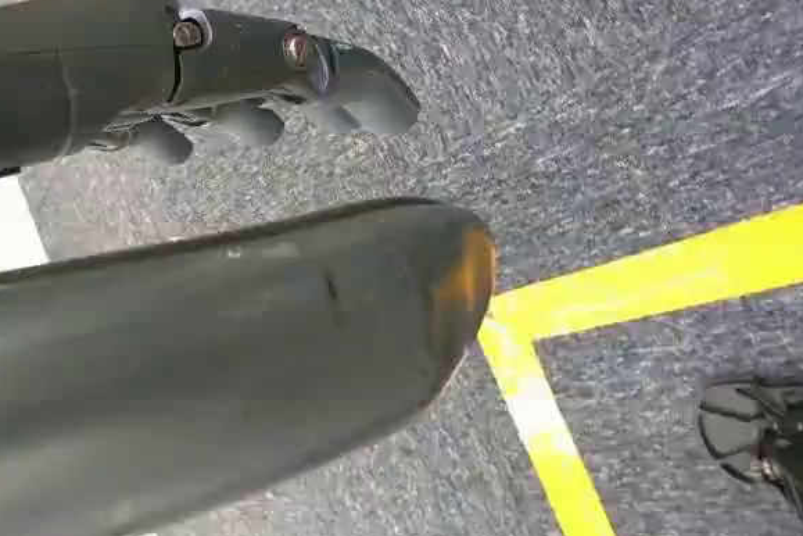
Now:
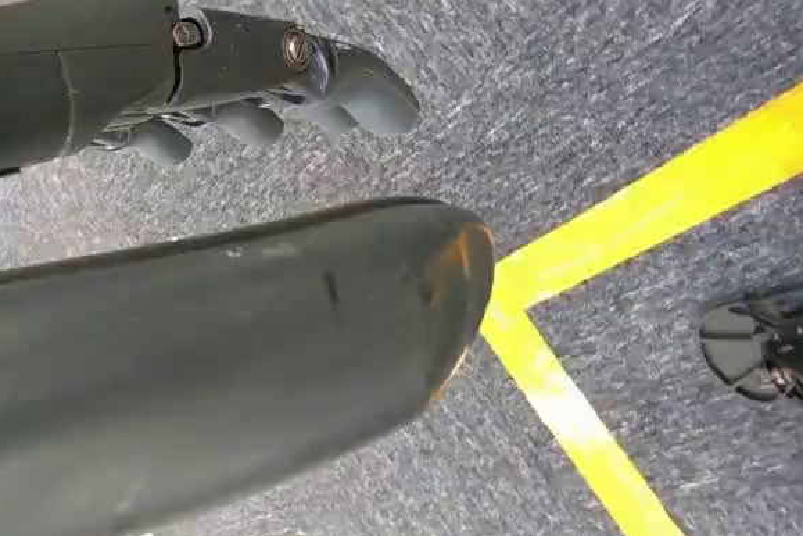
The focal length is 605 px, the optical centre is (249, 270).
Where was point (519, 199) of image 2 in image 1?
[552, 233]
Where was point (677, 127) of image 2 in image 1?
[729, 198]
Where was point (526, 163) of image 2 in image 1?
[567, 199]
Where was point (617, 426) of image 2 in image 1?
[596, 470]
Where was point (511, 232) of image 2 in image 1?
[536, 263]
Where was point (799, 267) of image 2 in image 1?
out of view
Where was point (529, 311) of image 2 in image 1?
[536, 343]
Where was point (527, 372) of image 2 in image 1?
[520, 399]
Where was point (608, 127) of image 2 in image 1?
[659, 182]
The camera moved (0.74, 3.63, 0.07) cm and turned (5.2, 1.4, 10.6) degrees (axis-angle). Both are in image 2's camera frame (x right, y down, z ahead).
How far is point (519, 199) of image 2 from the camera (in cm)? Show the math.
Match in image 1: (552, 233)
Lens distortion: small
With the camera's turn undone = (552, 233) rotated by (-5.2, -1.4, -10.6) degrees = (526, 235)
Parallax in y = 235 - 199 = 36 px
Pixels from centre = 235 - 270 = -35 px
Depth = (focal length * move down - pixels from centre * move ahead) / parallax = (605 * 3.63 - (-35) * 0.07) / 36 = (2196.15 - (-2.45)) / 36 = 2198.6 / 36 = 61.1 cm
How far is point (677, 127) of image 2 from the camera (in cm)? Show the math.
Match in image 1: (729, 198)
Lens distortion: small
With the camera's turn undone = (729, 198) rotated by (-5.2, -1.4, -10.6) degrees = (684, 171)
Parallax in y = 171 - 127 = 44 px
Pixels from centre = 171 - 270 = -99 px
Depth = (focal length * move down - pixels from centre * move ahead) / parallax = (605 * 3.63 - (-99) * 0.07) / 44 = (2196.15 - (-6.93)) / 44 = 2203.08 / 44 = 50.1 cm
